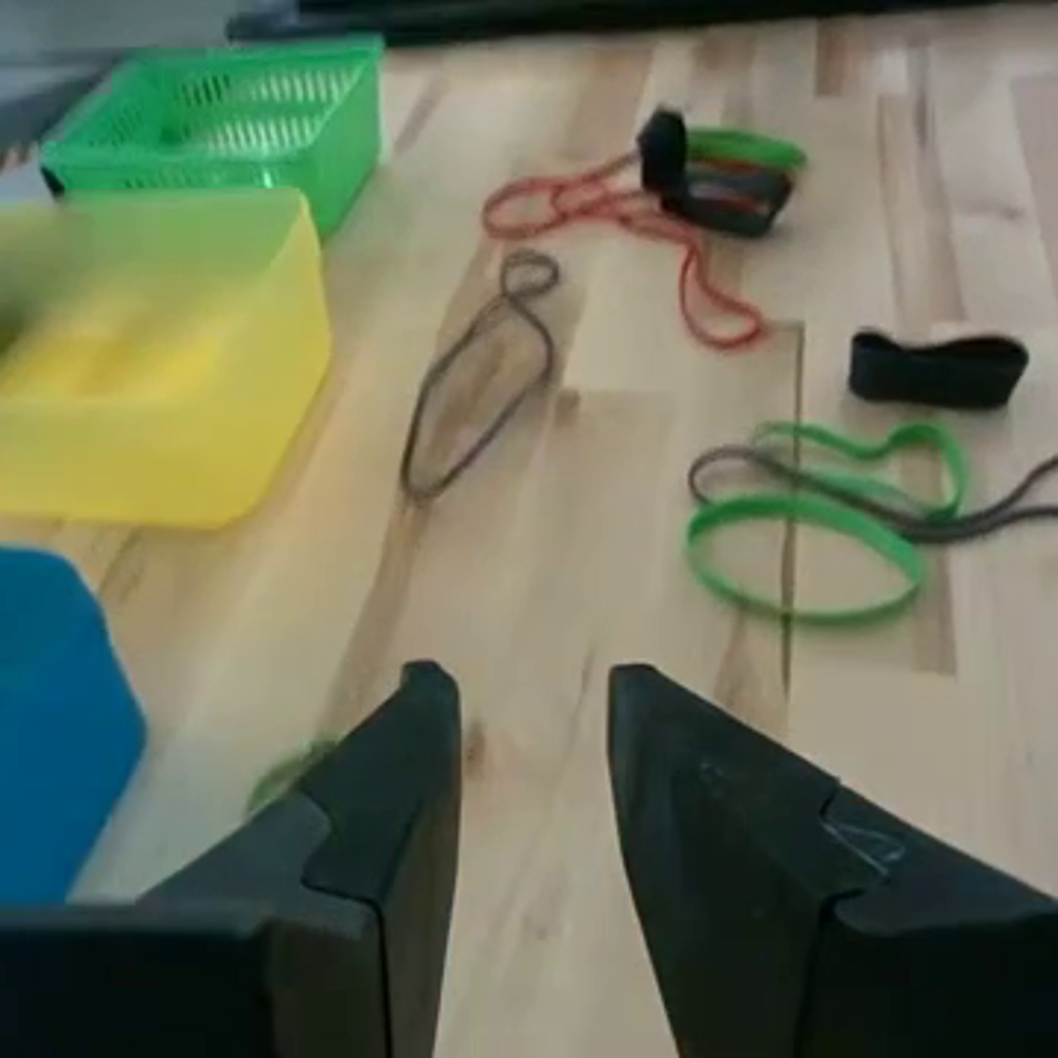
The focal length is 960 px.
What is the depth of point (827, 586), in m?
0.282
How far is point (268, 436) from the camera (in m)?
0.350
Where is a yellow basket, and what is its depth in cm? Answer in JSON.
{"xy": [66, 368], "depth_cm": 42.9}
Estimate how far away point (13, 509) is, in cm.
36.4
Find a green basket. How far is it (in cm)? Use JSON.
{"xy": [210, 116], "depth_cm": 53.1}
